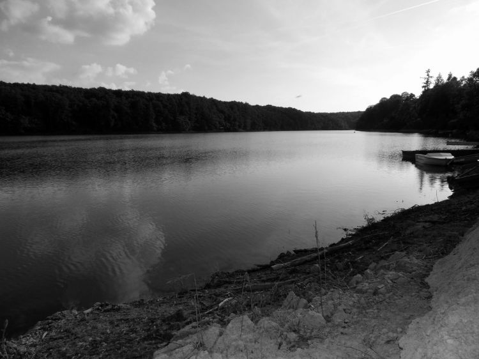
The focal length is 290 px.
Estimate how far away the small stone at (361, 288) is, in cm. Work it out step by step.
Endpoints: (355, 287), (369, 287)
Physical span ≈ 26.2 cm
Span in the image = 369 - 355 = 14 px
Depth = focal length × physical span / span in the image = 290 × 26.2 / 14 = 542.7 cm
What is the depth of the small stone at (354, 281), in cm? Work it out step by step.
Endpoints: (348, 285), (362, 276)
Physical span ≈ 33.1 cm
Span in the image = √((362 - 348)² + (285 - 276)²) = 17 px
Depth = focal length × physical span / span in the image = 290 × 33.1 / 17 = 564.6 cm
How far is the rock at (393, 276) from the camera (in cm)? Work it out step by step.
Endpoints: (386, 273), (399, 278)
Physical span ≈ 24.3 cm
Span in the image = √((399 - 386)² + (278 - 273)²) = 14 px
Depth = focal length × physical span / span in the image = 290 × 24.3 / 14 = 503.4 cm
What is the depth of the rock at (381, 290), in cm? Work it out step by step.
Endpoints: (375, 290), (390, 289)
Physical span ≈ 26.3 cm
Span in the image = √((390 - 375)² + (290 - 289)²) = 15 px
Depth = focal length × physical span / span in the image = 290 × 26.3 / 15 = 508.5 cm
